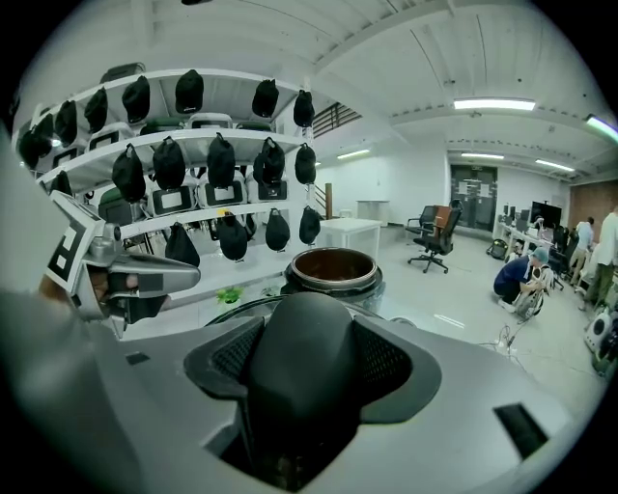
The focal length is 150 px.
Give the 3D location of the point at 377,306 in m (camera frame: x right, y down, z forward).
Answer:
(0.159, 0.133, 0.297)

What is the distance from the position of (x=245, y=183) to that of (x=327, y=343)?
110.9 centimetres

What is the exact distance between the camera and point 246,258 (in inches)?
43.24

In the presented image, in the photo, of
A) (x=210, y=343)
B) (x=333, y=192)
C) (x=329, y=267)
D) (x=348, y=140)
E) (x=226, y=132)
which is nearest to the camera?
(x=210, y=343)

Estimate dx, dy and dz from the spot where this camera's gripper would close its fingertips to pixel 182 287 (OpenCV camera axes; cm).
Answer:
(-14.0, -0.6, 3.1)

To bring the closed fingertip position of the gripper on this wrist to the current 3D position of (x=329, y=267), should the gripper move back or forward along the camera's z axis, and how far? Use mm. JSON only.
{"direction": "forward", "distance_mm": 361}

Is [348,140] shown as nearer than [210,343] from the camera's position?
No

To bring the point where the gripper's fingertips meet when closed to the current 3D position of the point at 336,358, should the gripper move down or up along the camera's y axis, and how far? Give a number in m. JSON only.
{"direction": "down", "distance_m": 0.020}

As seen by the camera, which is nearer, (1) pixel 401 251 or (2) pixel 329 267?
(2) pixel 329 267

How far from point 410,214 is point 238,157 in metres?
4.203

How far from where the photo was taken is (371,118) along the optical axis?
2140 mm

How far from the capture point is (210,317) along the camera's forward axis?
453 mm

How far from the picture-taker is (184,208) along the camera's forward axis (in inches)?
28.10

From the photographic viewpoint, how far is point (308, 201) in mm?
975

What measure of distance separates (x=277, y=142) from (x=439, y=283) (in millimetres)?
2460

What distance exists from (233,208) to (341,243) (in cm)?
102.8

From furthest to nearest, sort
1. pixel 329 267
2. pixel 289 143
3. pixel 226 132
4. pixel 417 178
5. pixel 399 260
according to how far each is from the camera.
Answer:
pixel 417 178, pixel 399 260, pixel 289 143, pixel 226 132, pixel 329 267

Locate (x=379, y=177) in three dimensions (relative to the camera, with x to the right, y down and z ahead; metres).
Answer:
(2.193, -2.149, 3.907)

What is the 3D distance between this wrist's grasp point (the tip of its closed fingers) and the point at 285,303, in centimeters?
1.4

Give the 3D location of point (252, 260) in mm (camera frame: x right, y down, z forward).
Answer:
(-404, 100, 1045)

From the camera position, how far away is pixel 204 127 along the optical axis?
0.634 metres

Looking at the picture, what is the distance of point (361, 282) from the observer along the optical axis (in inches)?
11.10

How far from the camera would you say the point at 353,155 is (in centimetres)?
429.7

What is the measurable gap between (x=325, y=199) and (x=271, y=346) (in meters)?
4.588

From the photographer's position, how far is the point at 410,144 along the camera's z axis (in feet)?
9.710

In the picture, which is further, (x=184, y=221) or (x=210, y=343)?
(x=184, y=221)

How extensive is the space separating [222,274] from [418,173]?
15.276 feet
